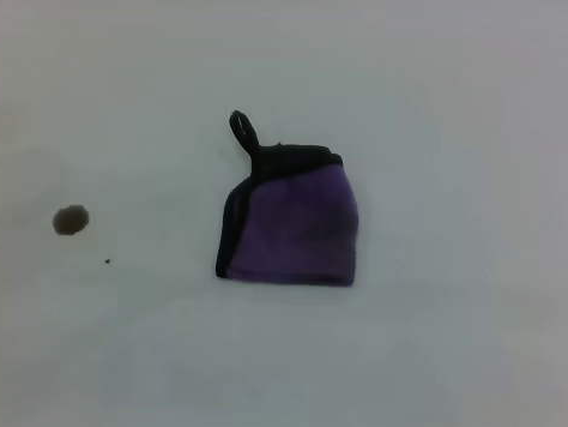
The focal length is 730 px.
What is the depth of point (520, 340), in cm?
51.8
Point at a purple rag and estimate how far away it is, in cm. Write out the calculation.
Position in the image: (289, 222)
Endpoints: (229, 195), (356, 207)
Apparent size = √((356 - 229)² + (207 - 195)²) = 128 px
True size ≈ 10.2 cm
Distance = focal length · true size / apparent size = 730 · 10.2 / 128 = 58.2 cm
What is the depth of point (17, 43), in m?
0.745
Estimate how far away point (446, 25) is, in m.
0.697
